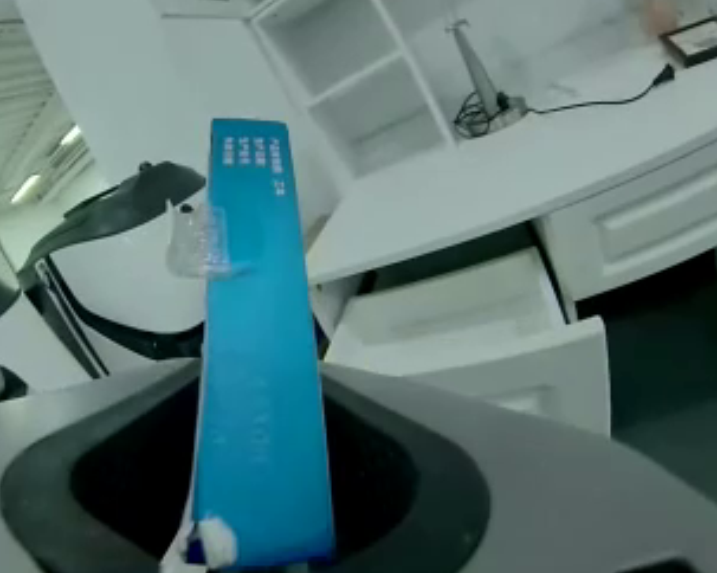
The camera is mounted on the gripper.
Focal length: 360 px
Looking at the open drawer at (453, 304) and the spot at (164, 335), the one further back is the spot at (164, 335).
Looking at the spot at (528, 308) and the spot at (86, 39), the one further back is the spot at (86, 39).
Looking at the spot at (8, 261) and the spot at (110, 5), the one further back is the spot at (8, 261).
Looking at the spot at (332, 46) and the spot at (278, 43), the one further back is the spot at (332, 46).
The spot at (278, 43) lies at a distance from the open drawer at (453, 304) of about 27.8 inches.
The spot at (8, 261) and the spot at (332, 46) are 272.8 inches apart.
